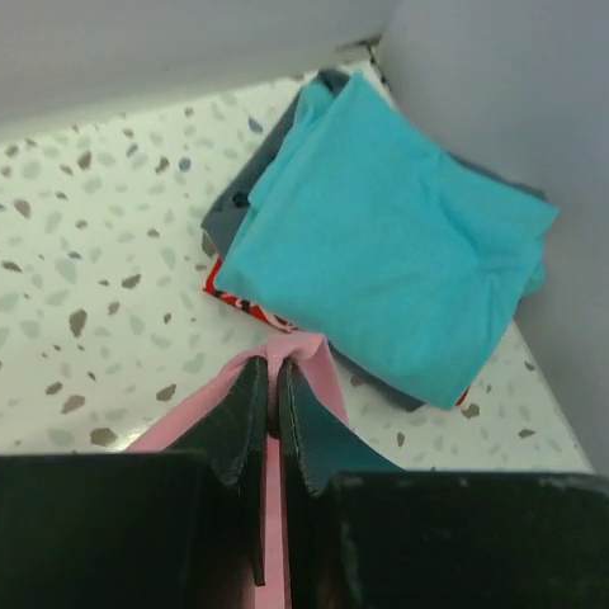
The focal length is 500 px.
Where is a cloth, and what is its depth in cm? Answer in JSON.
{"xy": [407, 254], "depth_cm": 38.5}
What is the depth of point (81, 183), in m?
0.475
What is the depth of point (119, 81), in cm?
50.6
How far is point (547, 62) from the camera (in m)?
0.425
